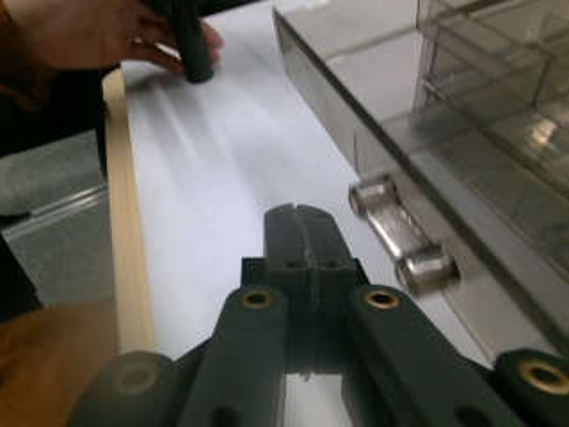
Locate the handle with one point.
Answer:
[400, 239]

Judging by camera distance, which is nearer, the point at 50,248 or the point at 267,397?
the point at 267,397

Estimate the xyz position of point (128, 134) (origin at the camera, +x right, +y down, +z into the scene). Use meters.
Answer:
(-0.131, -0.066, 0.316)

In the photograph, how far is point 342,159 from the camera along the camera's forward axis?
9.35 inches

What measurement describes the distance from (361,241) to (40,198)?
148.9 centimetres

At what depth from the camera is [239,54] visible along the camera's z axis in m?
0.349

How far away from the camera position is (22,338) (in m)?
0.354

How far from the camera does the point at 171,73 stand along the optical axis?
345 mm

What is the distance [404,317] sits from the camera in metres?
0.066

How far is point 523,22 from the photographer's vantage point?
0.667 ft

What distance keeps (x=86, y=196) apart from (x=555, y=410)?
57.97 inches

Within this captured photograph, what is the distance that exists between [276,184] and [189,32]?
0.156m

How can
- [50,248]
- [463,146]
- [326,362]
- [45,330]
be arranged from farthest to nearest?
[50,248] > [45,330] > [463,146] > [326,362]

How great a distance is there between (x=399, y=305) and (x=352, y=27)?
328mm

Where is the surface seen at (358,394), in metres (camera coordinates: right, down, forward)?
(0.013, 0.032, 0.070)

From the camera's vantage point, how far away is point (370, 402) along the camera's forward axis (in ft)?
0.213

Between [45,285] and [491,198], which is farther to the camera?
[45,285]

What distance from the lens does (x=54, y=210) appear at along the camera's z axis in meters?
1.296
